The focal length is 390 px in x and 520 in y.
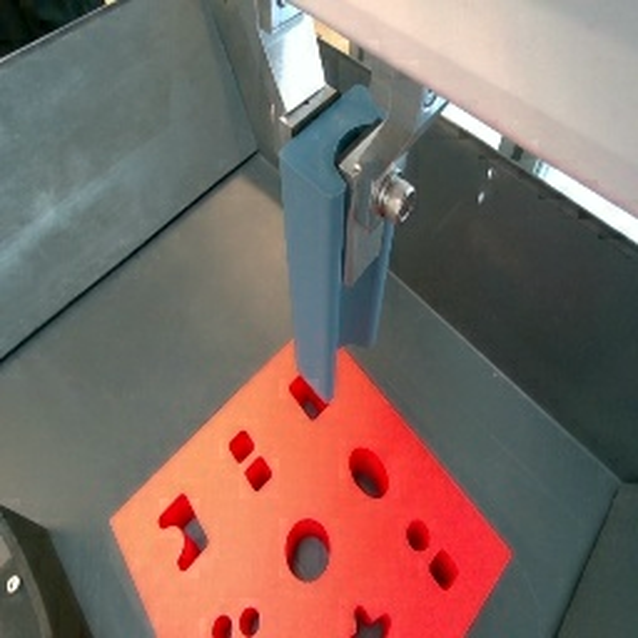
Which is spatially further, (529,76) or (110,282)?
(110,282)

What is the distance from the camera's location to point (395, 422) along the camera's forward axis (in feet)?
1.14

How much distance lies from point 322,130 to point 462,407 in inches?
13.40

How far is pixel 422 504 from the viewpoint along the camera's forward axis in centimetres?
31.7

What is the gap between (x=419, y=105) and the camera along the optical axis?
0.10m

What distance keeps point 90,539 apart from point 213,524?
137 millimetres

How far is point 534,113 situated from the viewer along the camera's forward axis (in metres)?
0.06

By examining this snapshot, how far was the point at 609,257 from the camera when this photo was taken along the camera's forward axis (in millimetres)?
294

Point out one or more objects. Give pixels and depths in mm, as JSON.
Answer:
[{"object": "block", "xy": [325, 250], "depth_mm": 127}, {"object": "board", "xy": [275, 512], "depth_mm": 318}]

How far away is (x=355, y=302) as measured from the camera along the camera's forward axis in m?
0.17

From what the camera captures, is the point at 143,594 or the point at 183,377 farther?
the point at 183,377

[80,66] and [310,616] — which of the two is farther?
[80,66]

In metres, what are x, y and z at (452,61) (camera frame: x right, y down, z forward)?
(0.025, -0.034, 0.069)

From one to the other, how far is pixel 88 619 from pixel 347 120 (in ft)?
1.24

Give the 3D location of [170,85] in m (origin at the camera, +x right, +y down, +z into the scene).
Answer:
(-0.190, -0.236, 0.520)

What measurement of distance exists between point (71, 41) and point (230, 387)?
0.37m

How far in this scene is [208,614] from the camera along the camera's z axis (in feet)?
0.94

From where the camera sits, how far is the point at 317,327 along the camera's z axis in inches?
6.14
